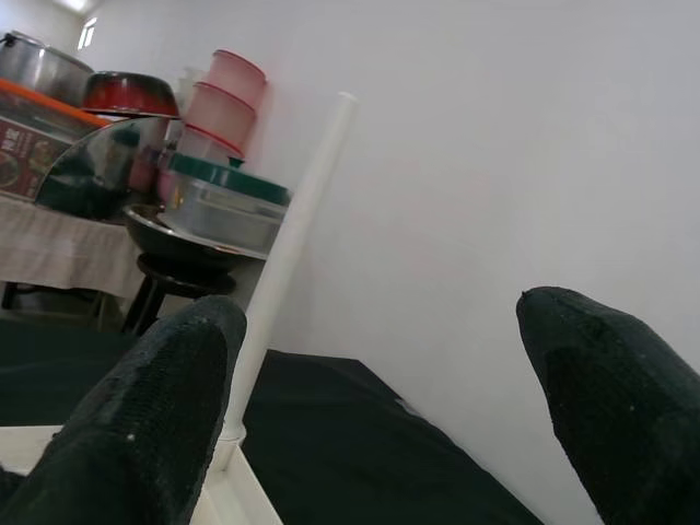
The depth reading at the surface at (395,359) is 866 millimeters.
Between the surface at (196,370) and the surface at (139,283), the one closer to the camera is the surface at (196,370).
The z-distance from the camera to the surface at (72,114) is 1090 millimeters.
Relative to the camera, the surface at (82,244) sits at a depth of 1158 millimeters.
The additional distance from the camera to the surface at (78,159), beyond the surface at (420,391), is 303 millimeters.
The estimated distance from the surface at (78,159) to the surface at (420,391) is 1008 millimeters.
